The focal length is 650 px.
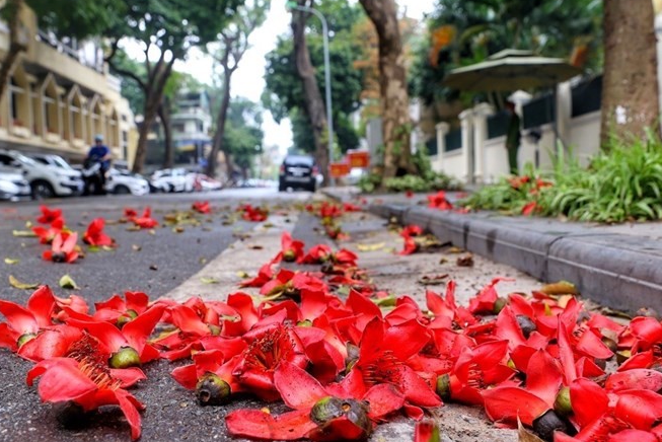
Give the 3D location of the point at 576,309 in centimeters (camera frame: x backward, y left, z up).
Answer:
(-171, -65, -24)

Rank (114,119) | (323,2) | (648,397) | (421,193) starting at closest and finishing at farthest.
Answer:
(648,397)
(421,193)
(323,2)
(114,119)

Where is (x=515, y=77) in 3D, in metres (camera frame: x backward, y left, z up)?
(-11.49, -3.28, 2.55)

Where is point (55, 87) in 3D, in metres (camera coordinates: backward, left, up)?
(-29.18, 12.31, 5.95)

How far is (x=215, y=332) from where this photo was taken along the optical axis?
1721 mm

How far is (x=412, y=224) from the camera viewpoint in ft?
20.4

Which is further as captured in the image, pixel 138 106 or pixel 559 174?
pixel 138 106

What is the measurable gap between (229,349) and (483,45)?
21.9 m

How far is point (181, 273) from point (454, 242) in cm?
209

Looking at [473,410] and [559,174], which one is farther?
[559,174]

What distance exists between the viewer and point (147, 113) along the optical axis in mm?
26949

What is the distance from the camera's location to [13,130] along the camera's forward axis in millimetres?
25098

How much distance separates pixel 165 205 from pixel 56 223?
7.60m

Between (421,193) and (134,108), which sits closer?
(421,193)

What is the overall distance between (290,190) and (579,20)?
13817 mm

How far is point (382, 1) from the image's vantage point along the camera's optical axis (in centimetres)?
1022

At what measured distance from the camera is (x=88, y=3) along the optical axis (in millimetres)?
17418

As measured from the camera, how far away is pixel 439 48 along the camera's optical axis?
21235 millimetres

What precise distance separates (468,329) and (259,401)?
64cm

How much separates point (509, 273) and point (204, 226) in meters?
3.79

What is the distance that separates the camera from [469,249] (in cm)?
431

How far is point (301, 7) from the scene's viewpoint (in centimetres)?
1816

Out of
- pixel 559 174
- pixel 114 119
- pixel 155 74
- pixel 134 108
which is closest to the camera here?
pixel 559 174
